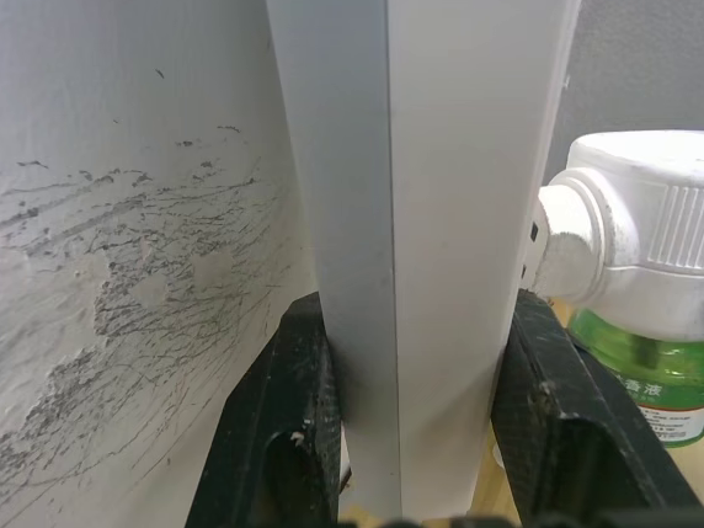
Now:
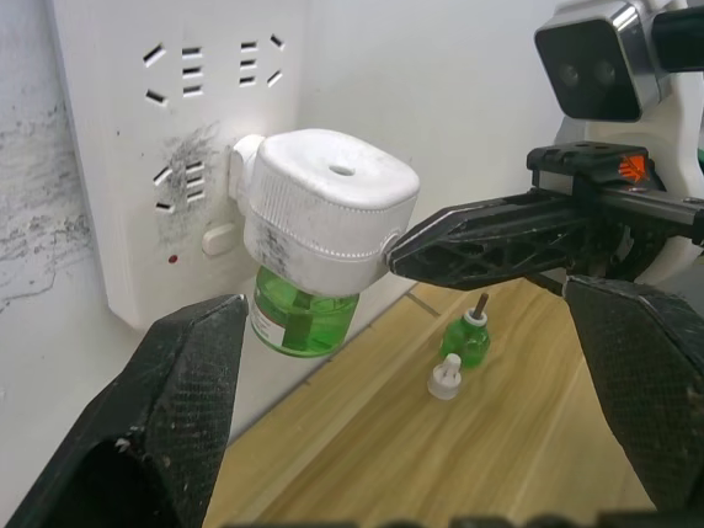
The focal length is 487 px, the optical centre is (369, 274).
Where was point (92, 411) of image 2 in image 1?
on the gripper
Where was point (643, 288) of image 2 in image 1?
on the gripper
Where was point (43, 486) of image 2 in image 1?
on the gripper
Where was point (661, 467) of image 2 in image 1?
on the gripper
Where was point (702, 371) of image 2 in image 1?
on the gripper
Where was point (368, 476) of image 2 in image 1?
out of view
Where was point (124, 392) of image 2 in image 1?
on the gripper
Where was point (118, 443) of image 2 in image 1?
on the gripper
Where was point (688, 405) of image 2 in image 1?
on the gripper
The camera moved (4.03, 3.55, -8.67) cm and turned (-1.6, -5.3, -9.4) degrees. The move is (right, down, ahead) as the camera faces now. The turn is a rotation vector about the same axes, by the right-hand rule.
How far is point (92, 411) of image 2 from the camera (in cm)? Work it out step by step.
In image 1: it moves with the camera, so can't triangulate
Depth ~ 6.3 cm
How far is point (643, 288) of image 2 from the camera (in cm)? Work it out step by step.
In image 1: it moves with the camera, so can't triangulate
Depth ~ 8.4 cm
